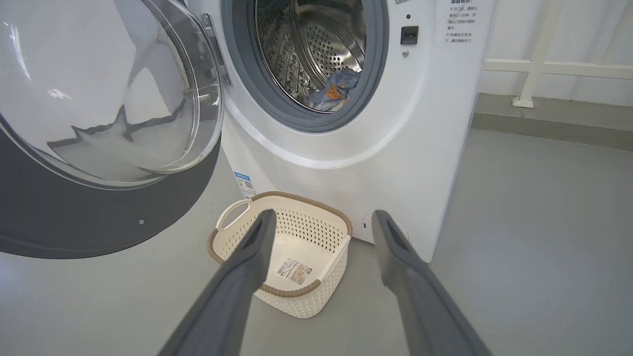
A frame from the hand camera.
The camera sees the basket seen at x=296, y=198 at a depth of 574 mm.
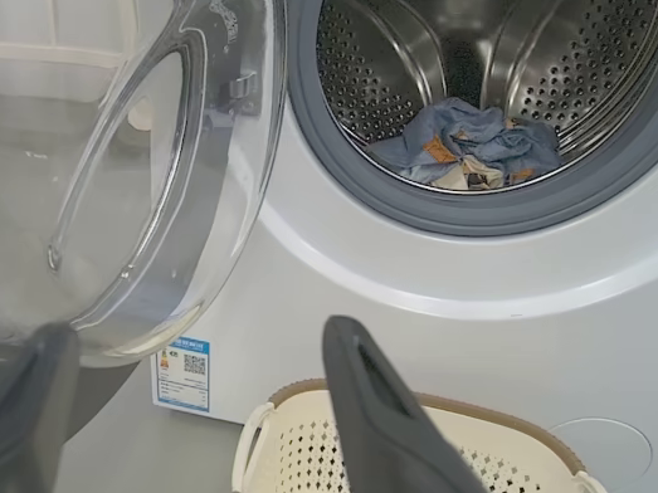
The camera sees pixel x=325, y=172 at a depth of 556 mm.
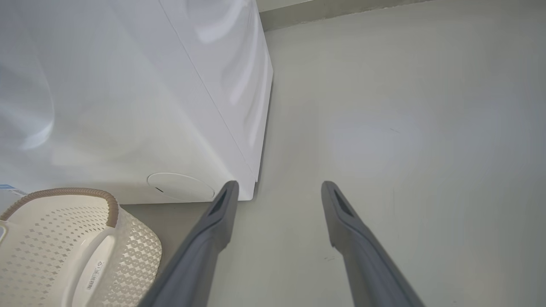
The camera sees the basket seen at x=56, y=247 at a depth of 393 mm.
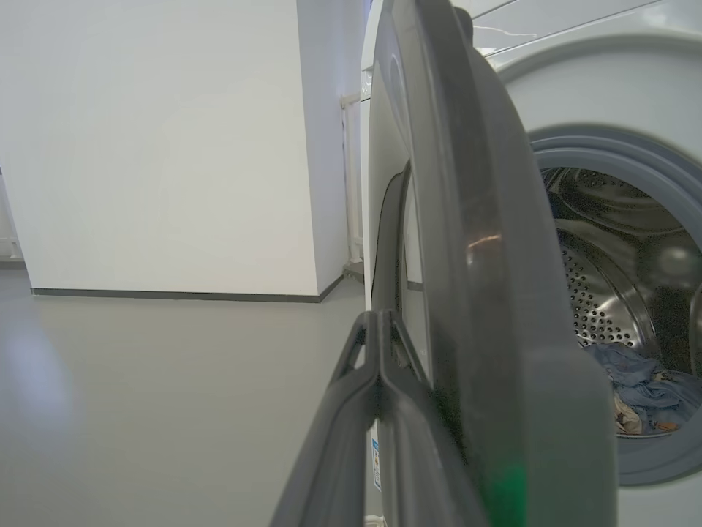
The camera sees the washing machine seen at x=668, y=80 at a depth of 205 mm.
